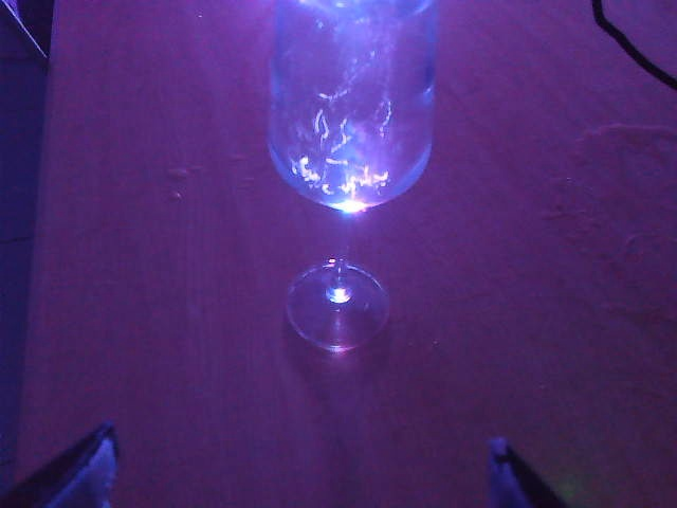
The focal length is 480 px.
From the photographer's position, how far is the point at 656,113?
49.8 centimetres

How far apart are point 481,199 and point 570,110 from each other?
0.17m

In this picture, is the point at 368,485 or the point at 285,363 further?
the point at 285,363

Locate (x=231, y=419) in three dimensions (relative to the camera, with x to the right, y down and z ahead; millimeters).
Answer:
(-70, 98, 288)

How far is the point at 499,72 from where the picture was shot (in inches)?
21.08

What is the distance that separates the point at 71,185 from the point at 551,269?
39.3 cm

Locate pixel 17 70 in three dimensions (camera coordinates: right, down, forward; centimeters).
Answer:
(-106.5, -59.7, 154.8)

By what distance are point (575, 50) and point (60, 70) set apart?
1.894 ft

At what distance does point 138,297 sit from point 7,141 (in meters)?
1.32

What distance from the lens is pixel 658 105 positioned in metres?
0.51

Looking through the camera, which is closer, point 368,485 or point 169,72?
point 368,485

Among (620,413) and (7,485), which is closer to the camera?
(7,485)

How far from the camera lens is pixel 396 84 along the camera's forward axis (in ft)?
0.59

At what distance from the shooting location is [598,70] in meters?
0.54

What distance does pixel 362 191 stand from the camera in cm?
20.6

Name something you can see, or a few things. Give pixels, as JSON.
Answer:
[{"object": "glass", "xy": [350, 116]}]

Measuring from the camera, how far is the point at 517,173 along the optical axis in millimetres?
434

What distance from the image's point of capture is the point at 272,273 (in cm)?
35.6
